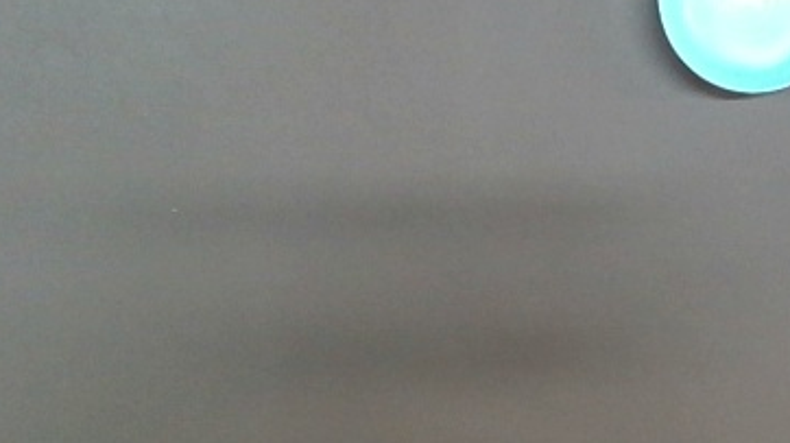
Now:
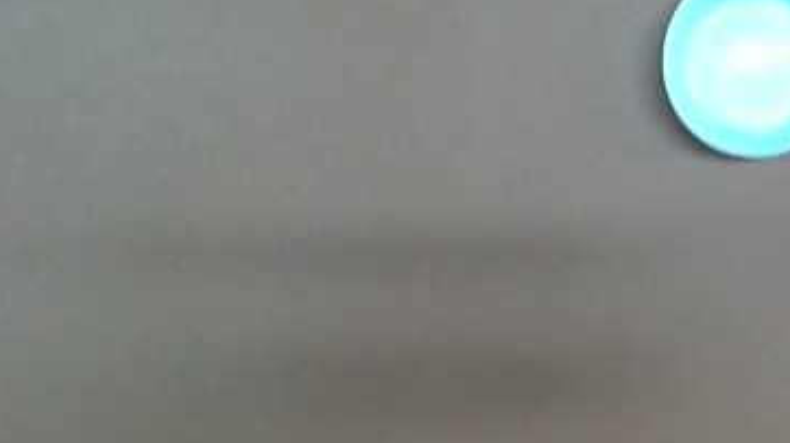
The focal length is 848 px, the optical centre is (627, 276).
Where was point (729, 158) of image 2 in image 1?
[730, 95]
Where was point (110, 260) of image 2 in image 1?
[99, 209]
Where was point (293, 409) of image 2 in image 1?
[290, 357]
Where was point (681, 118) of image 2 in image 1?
[679, 55]
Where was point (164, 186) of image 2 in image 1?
[152, 132]
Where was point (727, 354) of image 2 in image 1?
[727, 297]
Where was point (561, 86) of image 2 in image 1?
[555, 23]
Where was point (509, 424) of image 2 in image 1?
[507, 370]
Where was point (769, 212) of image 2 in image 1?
[769, 151]
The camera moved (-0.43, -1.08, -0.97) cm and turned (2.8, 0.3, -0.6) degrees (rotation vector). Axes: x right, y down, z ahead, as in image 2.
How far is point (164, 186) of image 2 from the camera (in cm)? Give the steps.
In image 1: (152, 132)
Lens distortion: small
Without the rotation = (152, 132) rotated by (-2.8, -0.3, 0.6) degrees = (151, 169)
Shift in y = 169 - 186 = -17 px
Pixels from centre = 169 - 276 = -107 px
Depth = (focal length * move down - pixels from centre * move ahead) / shift = (848 * (-1.08) - (-107) * (-0.97)) / (-17) = (-915.84 - 103.79) / (-17) = -1019.63 / (-17) = 60.0 cm
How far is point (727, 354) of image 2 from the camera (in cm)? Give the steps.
In image 1: (727, 297)
Lens distortion: small
Without the rotation = (727, 297) rotated by (-2.8, -0.3, 0.6) degrees = (722, 340)
Shift in y = 340 - 354 = -14 px
Pixels from centre = 340 - 276 = 64 px
Depth = (focal length * move down - pixels from centre * move ahead) / shift = (848 * (-1.08) - 64 * (-0.97)) / (-14) = (-915.84 - (-62.08)) / (-14) = -853.76 / (-14) = 61.0 cm
